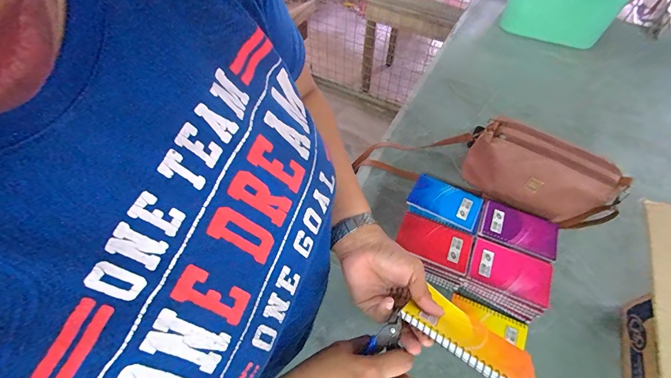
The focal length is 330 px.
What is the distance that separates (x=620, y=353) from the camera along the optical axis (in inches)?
21.10

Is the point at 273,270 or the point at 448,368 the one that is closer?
the point at 273,270

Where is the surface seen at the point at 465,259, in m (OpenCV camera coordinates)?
(0.231, 0.124, 0.585)

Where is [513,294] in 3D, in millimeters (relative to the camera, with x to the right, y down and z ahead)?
(301, 179, 558)

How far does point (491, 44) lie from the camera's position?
42.12 inches

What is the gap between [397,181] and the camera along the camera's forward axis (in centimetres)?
75.0

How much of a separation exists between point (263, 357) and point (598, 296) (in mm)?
638

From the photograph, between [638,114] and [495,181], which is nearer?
[495,181]

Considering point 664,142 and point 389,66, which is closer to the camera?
point 664,142

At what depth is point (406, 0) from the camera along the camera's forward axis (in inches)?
57.70

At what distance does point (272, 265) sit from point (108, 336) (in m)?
0.105

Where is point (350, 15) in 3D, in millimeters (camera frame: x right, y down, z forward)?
(76, -868, 1650)

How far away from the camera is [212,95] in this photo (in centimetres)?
21.3

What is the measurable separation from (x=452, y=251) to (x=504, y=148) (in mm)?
224

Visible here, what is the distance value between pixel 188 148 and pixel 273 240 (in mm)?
89

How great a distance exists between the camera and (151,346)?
188 millimetres

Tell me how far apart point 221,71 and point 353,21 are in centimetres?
164.9

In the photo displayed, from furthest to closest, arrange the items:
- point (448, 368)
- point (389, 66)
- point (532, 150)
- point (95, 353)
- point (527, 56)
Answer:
point (389, 66) > point (527, 56) > point (532, 150) > point (448, 368) > point (95, 353)

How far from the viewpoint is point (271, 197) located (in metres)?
0.249

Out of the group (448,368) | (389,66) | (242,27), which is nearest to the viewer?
(242,27)

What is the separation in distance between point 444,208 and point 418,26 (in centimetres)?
119.1

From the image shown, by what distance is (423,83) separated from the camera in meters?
0.926

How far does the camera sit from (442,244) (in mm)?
605
